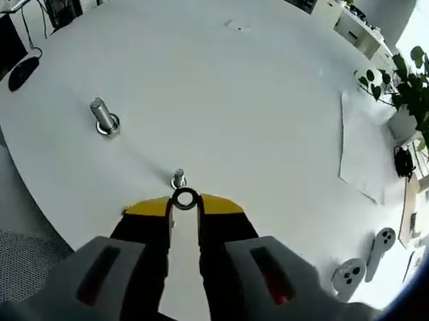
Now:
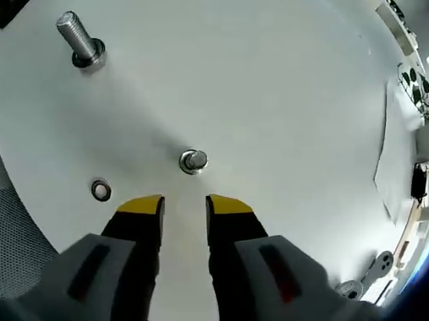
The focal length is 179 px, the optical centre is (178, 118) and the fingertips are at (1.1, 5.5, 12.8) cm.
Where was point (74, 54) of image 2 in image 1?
[97, 124]
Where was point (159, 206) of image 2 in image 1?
[169, 208]
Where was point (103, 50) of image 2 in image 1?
[118, 122]
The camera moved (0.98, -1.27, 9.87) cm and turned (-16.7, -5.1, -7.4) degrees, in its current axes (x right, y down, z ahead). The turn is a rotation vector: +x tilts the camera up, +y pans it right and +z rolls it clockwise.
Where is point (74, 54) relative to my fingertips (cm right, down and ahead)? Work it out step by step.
In image 1: (97, 124)
Lens distortion: too large to triangulate
Depth by eye ≈ 14.9 cm
Right of the camera ≈ -10.5 cm
Down from the camera ≈ -6.4 cm
From the fingertips = (right, down, depth) − fingertips = (-10.5, -6.4, 14.9) − (1.1, 5.5, 12.8) = (-11.6, -11.9, 2.1) cm
Between the fingers? no
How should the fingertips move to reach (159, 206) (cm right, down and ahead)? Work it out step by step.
In image 1: (169, 208)
Lens distortion: small
Corrected for the turn = (169, 208) rotated by (16.7, 5.1, 7.4) degrees = (178, 149)
Disparity in y = 149 − 206 = -57 px
Pixels from centre = 149 − 118 = 31 px
Depth = (focal length × move down − pixels from centre × move ahead) / disparity = (179 × (-1.27) − 31 × 9.87) / (-57) = (-227.33 − 305.97) / (-57) = -533.3 / (-57) = 9.4 cm
Right of the camera ≈ -1.1 cm
Down from the camera ≈ 5.1 cm
From the fingertips = (right, down, depth) − fingertips = (-1.1, 5.1, 9.4) − (1.1, 5.5, 12.8) = (-2.2, -0.4, -3.4) cm
Between the fingers? maybe
